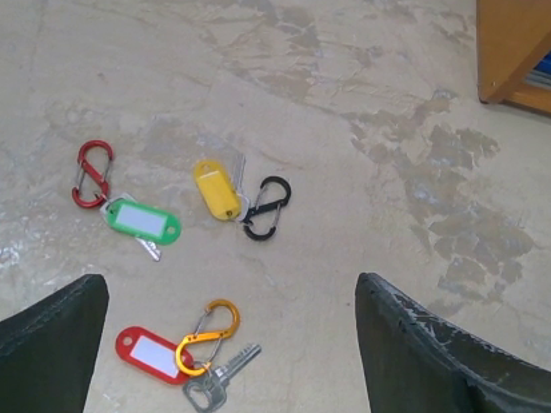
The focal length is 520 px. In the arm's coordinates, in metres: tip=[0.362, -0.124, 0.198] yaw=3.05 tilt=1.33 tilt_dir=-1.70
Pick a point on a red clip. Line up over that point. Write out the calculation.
Red clip: at (84, 163)
Where the gripper would land: (191, 385)
Gap right in the picture: about -0.080 m
Gap up in the picture: about 0.139 m
Picture right, in the arm's axes = (cos(yaw), sin(yaw)) = (cos(3.05), sin(3.05)) = (-0.996, 0.091)
Picture up, in the arm's axes = (-sin(yaw), cos(yaw)) = (-0.091, -0.996)
Move = gap right * picture right + gap up * picture up = -0.080 * (-0.996, 0.091) + 0.139 * (-0.091, -0.996) = (0.067, -0.146) m
New position = tip + move = (0.362, -0.124) + (0.067, -0.146) = (0.429, -0.270) m
Distance to move = sqrt(0.067^2 + (-0.146)^2) = 0.161 m
Already lined up (within 0.02 m)? 0.161 >= 0.02, so no
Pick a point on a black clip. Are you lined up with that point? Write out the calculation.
Black clip: at (256, 210)
Where the gripper would land: (191, 385)
Gap right in the picture: about 0.038 m
Gap up in the picture: about 0.115 m
Picture right, in the arm's axes = (cos(yaw), sin(yaw)) = (cos(3.05), sin(3.05)) = (-0.996, 0.091)
Picture up, in the arm's axes = (-sin(yaw), cos(yaw)) = (-0.091, -0.996)
Move = gap right * picture right + gap up * picture up = 0.038 * (-0.996, 0.091) + 0.115 * (-0.091, -0.996) = (-0.048, -0.111) m
New position = tip + move = (0.362, -0.124) + (-0.048, -0.111) = (0.314, -0.235) m
Distance to move = sqrt((-0.048)^2 + (-0.111)^2) = 0.121 m
Lined up (within 0.02 m)? 0.121 >= 0.02, so no
